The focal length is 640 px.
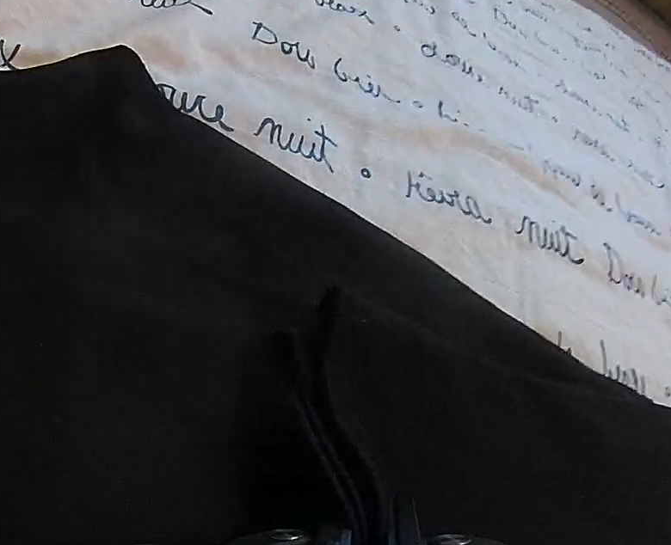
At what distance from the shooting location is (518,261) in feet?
0.94

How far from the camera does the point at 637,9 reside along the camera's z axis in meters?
1.38

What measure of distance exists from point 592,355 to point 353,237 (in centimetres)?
14.0

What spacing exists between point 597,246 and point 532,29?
0.28 m

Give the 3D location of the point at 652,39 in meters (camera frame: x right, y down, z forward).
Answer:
(0.764, -0.600, 1.370)

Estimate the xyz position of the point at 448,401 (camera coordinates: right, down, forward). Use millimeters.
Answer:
(33, 38, 184)

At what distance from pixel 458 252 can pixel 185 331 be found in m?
0.14

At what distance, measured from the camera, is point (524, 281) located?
27.9 cm

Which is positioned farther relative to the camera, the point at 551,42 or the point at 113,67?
the point at 551,42

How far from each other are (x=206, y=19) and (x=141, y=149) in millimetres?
120

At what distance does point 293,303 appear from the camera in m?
0.18

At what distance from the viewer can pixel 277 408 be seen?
0.504 feet

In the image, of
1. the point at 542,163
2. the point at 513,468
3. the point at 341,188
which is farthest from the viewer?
the point at 542,163

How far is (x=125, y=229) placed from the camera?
0.543 ft

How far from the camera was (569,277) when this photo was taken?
11.98 inches

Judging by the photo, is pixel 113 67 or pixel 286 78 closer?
pixel 113 67

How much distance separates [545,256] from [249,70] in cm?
16.5

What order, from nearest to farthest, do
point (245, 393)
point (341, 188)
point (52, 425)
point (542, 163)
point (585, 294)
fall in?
point (52, 425) < point (245, 393) < point (341, 188) < point (585, 294) < point (542, 163)

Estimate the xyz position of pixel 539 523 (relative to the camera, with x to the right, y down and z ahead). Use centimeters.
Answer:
(6.3, 7.7, 17.9)

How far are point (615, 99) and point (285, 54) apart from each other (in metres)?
0.39

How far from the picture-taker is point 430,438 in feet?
0.57

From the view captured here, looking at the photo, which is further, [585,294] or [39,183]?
[585,294]

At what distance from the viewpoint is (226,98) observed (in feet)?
0.80
